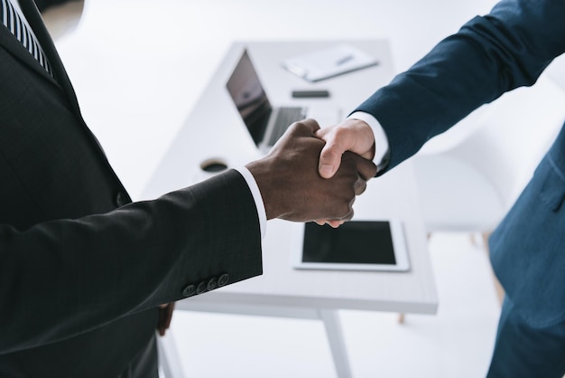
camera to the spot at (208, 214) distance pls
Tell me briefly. It's 3.8 feet away.
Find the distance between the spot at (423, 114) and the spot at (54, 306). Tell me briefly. The distance is about 2.6 feet.
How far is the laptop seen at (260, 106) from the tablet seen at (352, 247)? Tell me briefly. Close to 1.9 feet.
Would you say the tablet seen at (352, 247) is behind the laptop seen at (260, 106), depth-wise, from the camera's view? No.
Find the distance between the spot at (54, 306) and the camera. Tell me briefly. Estimated at 3.5 feet.
